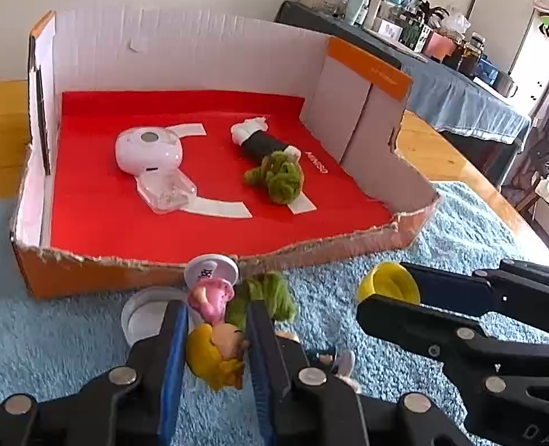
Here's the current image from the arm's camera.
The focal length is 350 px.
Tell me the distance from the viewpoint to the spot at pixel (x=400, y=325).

Around 12.8 cm

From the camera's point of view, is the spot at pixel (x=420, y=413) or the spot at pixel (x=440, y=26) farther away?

The spot at pixel (x=440, y=26)

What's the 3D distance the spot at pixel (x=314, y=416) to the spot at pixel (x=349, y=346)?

Around 13.3 cm

